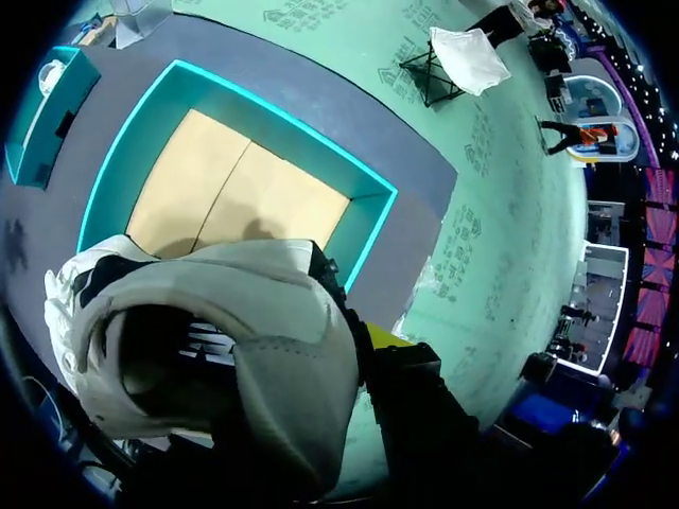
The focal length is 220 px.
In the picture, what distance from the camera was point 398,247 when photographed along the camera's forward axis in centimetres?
47.5

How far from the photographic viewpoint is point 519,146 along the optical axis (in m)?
2.058

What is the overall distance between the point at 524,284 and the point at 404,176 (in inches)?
101.76

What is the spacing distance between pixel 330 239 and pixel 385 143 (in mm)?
1129

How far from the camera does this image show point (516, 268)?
2189 millimetres

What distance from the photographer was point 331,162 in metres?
0.292

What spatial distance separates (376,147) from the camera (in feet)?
4.187

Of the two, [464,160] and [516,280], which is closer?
[464,160]

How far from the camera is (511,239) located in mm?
2064

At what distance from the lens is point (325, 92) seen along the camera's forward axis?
1118 millimetres

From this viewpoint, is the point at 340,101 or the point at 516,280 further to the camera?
the point at 516,280

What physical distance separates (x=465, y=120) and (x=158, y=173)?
217.3cm

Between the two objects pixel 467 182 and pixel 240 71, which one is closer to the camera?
pixel 240 71

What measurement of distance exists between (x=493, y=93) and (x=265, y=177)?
2895 millimetres

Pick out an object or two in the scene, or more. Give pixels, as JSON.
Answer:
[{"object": "white shoe", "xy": [213, 351]}]

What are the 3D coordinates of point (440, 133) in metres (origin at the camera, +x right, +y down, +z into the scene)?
(0.749, -0.865, 1.486)

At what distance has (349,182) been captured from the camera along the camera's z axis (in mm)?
334

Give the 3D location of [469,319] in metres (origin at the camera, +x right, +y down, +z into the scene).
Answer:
(1.209, 0.732, 1.850)
